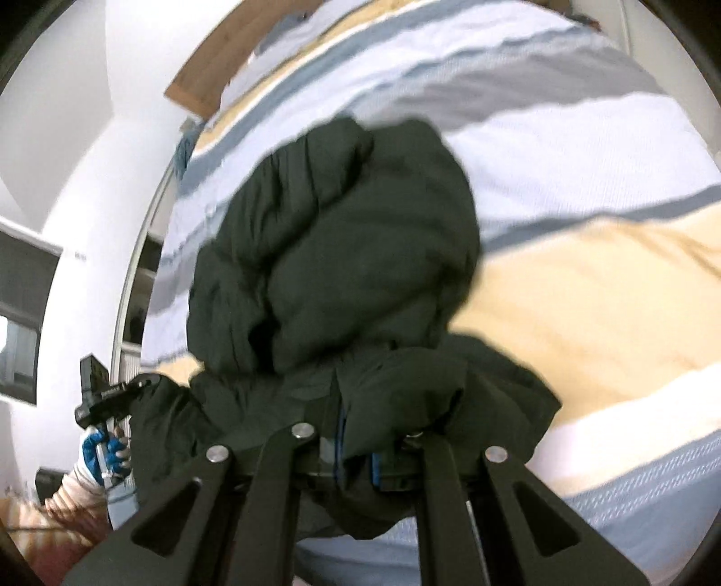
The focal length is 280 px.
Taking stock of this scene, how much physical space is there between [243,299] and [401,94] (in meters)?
0.451

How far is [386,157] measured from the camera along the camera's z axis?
10.92 inches

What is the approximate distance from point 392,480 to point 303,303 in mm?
227

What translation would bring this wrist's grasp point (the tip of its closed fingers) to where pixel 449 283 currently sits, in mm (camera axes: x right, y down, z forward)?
(83, -55, 115)

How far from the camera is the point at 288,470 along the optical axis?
0.062m

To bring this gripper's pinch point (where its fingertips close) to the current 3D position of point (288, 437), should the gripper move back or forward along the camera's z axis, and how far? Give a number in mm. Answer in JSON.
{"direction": "back", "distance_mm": 52}

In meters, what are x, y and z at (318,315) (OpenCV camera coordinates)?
(-0.037, 0.011, 0.267)

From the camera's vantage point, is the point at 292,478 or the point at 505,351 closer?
the point at 292,478

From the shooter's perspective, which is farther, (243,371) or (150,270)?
(150,270)

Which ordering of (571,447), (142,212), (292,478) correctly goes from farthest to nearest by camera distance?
(142,212) > (571,447) > (292,478)

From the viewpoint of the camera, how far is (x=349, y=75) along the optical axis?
54.8 cm

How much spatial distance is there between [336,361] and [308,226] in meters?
0.153

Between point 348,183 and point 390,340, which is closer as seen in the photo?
point 390,340

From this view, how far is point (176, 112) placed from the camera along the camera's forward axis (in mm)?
1337

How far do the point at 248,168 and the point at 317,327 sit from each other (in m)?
0.664

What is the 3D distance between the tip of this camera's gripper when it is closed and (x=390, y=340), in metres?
0.125

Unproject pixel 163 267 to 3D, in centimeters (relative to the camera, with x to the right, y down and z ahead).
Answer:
(-80.1, -15.0, 94.2)

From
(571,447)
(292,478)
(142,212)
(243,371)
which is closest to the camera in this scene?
(292,478)

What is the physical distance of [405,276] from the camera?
0.230 metres

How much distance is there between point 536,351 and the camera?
212 millimetres

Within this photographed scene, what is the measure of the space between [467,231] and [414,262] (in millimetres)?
59

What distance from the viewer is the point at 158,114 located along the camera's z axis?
50.92 inches

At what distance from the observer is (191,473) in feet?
0.183

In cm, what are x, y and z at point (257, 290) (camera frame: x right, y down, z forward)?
(-12.2, -1.6, 32.6)

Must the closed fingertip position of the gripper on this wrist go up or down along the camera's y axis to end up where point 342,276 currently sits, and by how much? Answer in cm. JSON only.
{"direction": "up", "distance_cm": 6.2}

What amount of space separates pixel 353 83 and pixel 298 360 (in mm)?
642

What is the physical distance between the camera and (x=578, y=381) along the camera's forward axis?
0.590ft
